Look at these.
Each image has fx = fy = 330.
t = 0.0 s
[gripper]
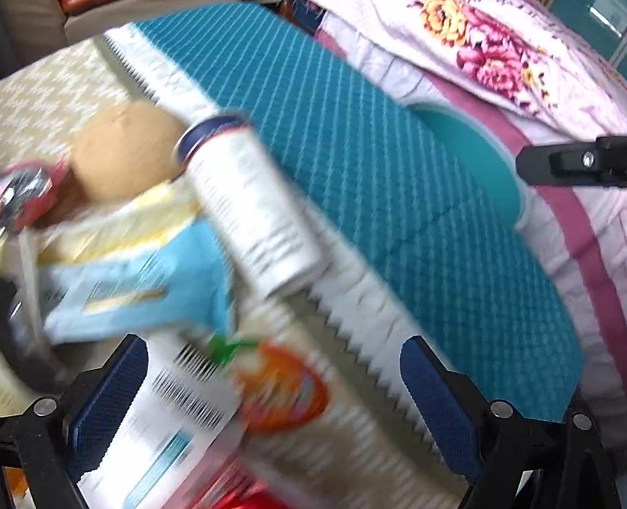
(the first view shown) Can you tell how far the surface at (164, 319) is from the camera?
146 millimeters.

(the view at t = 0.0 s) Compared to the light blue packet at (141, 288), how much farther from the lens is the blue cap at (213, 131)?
35 millimeters.

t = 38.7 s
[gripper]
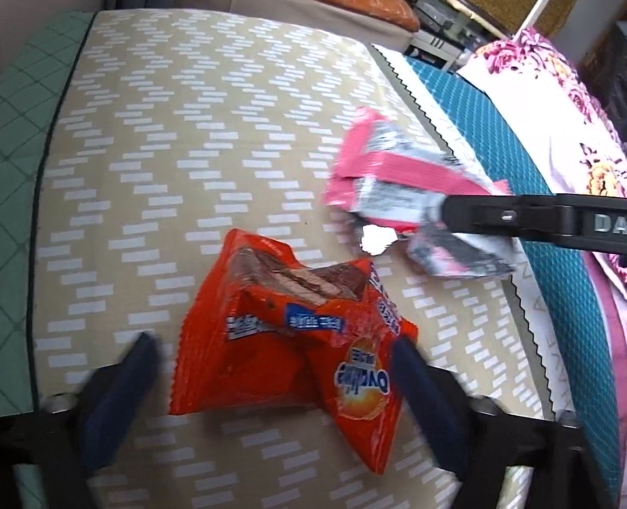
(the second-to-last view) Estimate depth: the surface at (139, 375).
93 millimeters.

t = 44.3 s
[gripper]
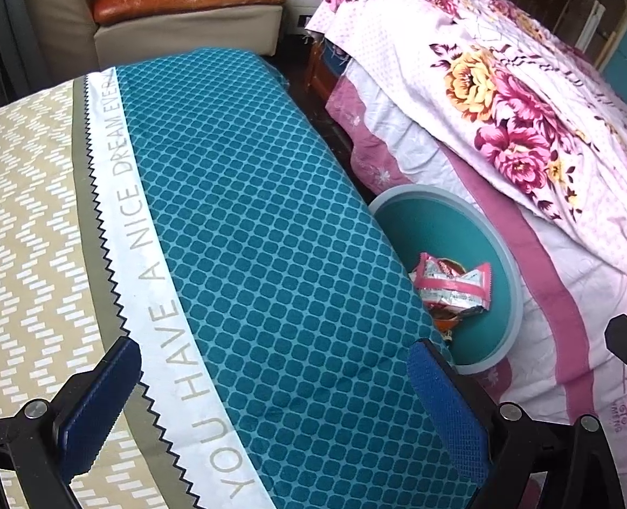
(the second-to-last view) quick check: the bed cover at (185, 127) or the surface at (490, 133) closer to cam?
The bed cover at (185, 127).

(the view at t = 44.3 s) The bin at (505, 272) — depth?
386 millimeters.

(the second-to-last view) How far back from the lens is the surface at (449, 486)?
132 millimeters.

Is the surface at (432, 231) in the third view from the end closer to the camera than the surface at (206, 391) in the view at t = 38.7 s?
No.

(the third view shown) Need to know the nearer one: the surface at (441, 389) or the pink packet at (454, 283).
The surface at (441, 389).

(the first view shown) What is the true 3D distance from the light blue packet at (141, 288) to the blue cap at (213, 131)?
101 millimeters.

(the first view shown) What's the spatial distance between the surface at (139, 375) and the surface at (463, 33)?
645 millimeters.

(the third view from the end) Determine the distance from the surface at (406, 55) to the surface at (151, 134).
548 millimeters.

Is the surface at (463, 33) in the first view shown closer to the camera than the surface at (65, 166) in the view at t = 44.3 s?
No.

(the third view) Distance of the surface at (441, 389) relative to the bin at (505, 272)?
366 millimeters.

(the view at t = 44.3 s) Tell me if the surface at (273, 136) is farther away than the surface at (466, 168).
No.

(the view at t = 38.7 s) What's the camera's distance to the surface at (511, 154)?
348 millimeters.

